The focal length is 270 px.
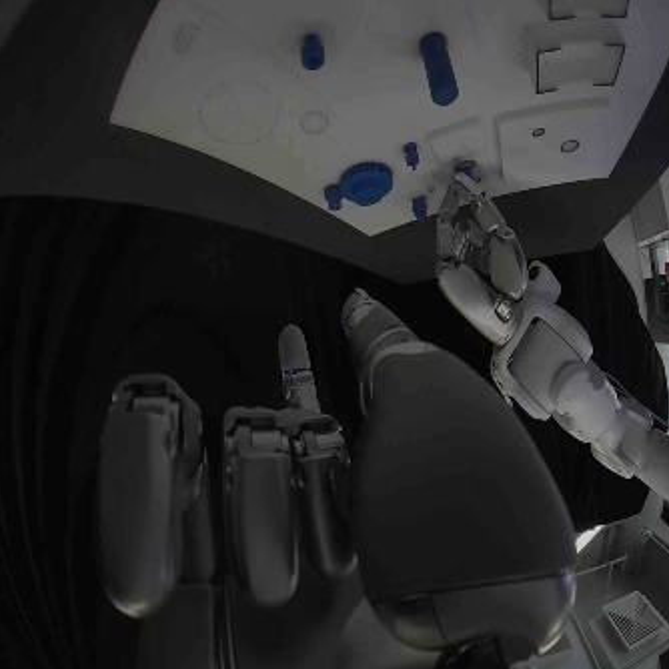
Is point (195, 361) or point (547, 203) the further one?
point (195, 361)

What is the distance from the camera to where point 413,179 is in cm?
30.5

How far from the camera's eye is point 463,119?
205 millimetres

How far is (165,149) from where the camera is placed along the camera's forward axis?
0.661 ft

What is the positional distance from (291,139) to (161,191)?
0.151 meters

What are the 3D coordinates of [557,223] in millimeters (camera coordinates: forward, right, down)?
(397, 421, -190)

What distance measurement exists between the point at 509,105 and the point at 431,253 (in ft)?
1.405

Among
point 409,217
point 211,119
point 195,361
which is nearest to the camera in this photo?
point 211,119

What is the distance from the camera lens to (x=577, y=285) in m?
1.008

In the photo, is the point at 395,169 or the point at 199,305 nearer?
the point at 395,169

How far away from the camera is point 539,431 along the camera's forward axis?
947 millimetres

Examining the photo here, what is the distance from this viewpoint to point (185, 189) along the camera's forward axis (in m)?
0.263

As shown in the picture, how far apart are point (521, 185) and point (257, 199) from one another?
0.344 metres

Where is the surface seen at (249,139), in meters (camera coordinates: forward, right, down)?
(0.215, -0.077, -0.140)

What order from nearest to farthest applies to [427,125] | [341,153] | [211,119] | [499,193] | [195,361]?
1. [211,119]
2. [427,125]
3. [341,153]
4. [499,193]
5. [195,361]

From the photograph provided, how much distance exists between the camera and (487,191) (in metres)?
0.317

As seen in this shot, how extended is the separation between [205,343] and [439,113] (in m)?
0.687

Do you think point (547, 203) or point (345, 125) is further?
point (547, 203)

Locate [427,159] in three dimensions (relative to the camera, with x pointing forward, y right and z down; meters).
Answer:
(0.266, 0.098, -0.157)

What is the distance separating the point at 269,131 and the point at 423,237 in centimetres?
37.5

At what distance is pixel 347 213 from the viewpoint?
38.4 centimetres

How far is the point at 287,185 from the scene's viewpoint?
296mm

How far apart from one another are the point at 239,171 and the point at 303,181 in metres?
0.071
